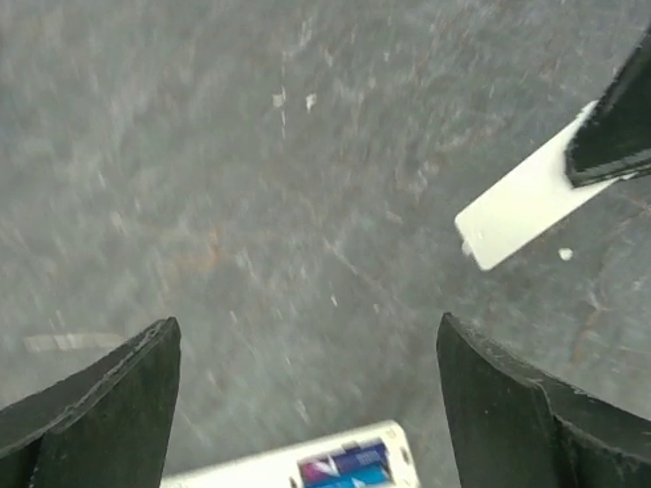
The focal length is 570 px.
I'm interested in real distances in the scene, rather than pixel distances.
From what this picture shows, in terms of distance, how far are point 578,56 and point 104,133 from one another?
34.9 cm

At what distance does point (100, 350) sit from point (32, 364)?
0.157 feet

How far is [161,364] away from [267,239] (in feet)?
0.807

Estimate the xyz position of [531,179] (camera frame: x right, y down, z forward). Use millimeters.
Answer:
(67, -21, 188)

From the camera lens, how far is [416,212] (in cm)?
35.9

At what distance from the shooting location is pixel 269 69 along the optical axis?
437mm

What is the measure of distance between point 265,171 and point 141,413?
295 millimetres

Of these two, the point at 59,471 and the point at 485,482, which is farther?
the point at 485,482

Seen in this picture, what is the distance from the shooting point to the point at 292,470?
0.285 m

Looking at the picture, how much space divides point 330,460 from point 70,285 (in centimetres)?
21.8

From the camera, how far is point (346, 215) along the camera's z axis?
0.368 m

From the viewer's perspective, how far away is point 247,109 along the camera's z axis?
1.392ft

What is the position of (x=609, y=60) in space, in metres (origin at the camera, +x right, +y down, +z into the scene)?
(0.189, -0.122, 0.383)

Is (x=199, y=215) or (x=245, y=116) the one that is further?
(x=245, y=116)

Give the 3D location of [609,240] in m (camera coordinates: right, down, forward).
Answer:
(0.162, -0.002, 0.328)

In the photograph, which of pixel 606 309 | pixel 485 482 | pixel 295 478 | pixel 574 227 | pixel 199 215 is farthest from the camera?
pixel 199 215

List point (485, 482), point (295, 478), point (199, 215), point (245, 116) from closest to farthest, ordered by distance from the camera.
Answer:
point (485, 482) → point (295, 478) → point (199, 215) → point (245, 116)

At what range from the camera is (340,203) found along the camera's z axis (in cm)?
37.3

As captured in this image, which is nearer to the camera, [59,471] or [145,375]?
[59,471]

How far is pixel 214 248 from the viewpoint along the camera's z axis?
14.80 inches

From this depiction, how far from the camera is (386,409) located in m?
0.309

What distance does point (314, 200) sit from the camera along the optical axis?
14.86 inches

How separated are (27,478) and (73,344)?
1.061ft
